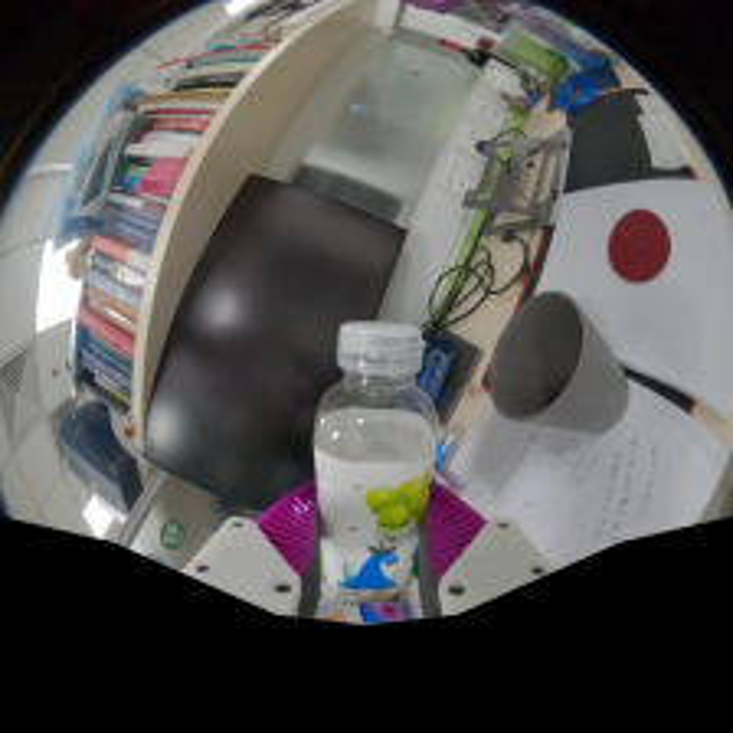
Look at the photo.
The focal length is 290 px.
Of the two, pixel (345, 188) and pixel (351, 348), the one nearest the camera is pixel (351, 348).
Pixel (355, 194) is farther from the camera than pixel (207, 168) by 0.215m.
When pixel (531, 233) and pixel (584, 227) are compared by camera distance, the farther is pixel (531, 233).
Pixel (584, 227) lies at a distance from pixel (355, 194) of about 0.415m.
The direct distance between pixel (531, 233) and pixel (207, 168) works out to 0.469m.
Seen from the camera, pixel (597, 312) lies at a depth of 0.198m.
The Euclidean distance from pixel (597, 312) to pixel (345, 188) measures 0.482m.
